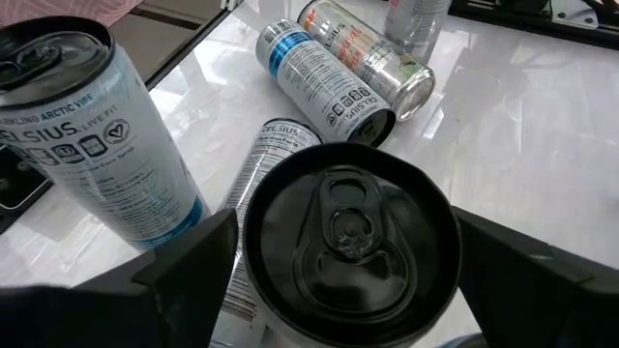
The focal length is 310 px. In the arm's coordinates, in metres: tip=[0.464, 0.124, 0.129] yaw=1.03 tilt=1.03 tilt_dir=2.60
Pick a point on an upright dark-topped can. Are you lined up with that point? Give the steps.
Upright dark-topped can: pixel (349, 237)
Going straight down, the gripper lands at: (338, 225)
Error right in the picture ~ -0.001 m
Error up in the picture ~ -0.017 m
Picture right, in the arm's axes = (cos(yaw), sin(yaw)) = (cos(1.03), sin(1.03)) = (0.515, 0.857)
Picture up, in the arm's axes = (-sin(yaw), cos(yaw)) = (-0.857, 0.515)
Move = error right * picture right + error up * picture up = -0.001 * (0.515, 0.857) + (-0.017) * (-0.857, 0.515) = (0.014, -0.010) m
Target = tip + move = (0.464, 0.124) + (0.014, -0.010) = (0.478, 0.114) m
Length of the move = sqrt(0.014**2 + (-0.010)**2) = 0.017 m
Lined up (within 0.02 m)? 0.017 < 0.02, so yes
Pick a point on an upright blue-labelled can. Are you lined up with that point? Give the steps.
Upright blue-labelled can: pixel (92, 144)
Going straight down, the gripper lands at: (338, 225)
Error right in the picture ~ -0.095 m
Error up in the picture ~ 0.030 m
Picture right, in the arm's axes = (cos(yaw), sin(yaw)) = (cos(1.03), sin(1.03)) = (0.515, 0.857)
Picture up, in the arm's axes = (-sin(yaw), cos(yaw)) = (-0.857, 0.515)
Move = error right * picture right + error up * picture up = -0.095 * (0.515, 0.857) + 0.030 * (-0.857, 0.515) = (-0.075, -0.066) m
Target = tip + move = (0.464, 0.124) + (-0.075, -0.066) = (0.389, 0.058) m
Length of the move = sqrt((-0.075)**2 + (-0.066)**2) = 0.100 m
Lined up (within 0.02 m)? 0.100 >= 0.02, so no
